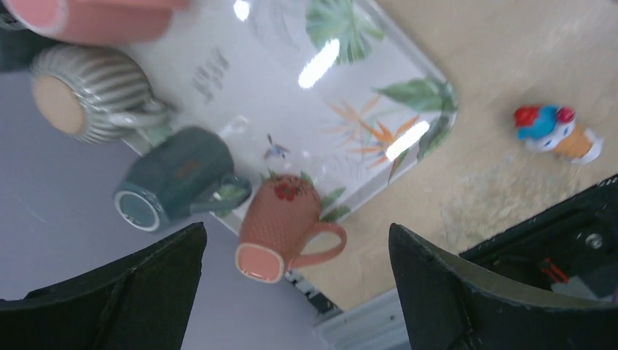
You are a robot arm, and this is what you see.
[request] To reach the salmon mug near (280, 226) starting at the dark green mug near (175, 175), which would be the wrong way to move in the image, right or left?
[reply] left
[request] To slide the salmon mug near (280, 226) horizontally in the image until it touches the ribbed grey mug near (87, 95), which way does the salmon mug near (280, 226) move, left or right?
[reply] left
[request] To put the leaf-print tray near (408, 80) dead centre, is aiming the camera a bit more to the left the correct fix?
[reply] no
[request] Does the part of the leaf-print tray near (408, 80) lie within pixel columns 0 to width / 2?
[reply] no
